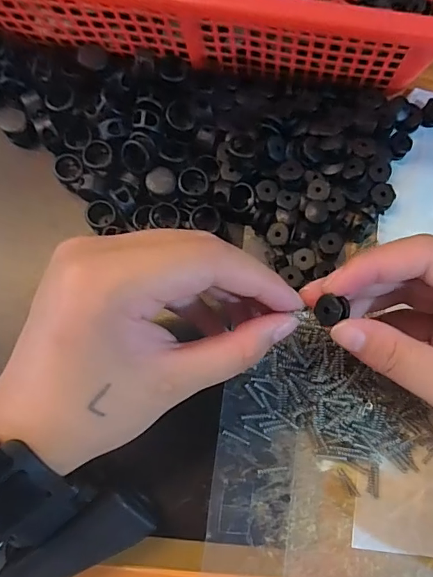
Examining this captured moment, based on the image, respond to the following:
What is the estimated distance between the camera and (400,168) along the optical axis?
27.1 centimetres

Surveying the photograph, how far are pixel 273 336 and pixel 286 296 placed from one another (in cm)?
1.8

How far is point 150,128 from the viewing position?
26.3 cm

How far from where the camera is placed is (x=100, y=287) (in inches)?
5.98

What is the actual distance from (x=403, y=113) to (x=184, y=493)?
0.250m

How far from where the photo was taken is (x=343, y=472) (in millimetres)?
216

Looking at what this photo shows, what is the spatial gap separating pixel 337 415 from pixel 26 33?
266 mm

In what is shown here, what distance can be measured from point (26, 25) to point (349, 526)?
317mm

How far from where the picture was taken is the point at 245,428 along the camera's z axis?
0.750 ft

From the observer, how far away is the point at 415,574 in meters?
0.196

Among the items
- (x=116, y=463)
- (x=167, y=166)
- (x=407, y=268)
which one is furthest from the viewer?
(x=167, y=166)

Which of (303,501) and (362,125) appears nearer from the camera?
(303,501)

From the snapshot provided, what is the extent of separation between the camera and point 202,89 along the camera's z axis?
282mm

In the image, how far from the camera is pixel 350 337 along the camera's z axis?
0.177m

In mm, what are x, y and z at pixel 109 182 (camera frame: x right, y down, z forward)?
(-57, -54, 270)

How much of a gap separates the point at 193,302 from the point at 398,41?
0.162m

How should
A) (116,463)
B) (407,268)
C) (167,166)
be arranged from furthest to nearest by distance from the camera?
(167,166) → (116,463) → (407,268)

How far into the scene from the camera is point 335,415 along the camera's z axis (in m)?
0.217

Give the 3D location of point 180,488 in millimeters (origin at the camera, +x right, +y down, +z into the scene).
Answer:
(-19, 107, 219)

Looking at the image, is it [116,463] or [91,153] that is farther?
[91,153]

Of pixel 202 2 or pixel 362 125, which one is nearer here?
pixel 202 2

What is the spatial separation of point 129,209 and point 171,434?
125 mm

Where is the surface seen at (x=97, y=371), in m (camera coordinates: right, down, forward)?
(-0.041, 0.031, 0.160)
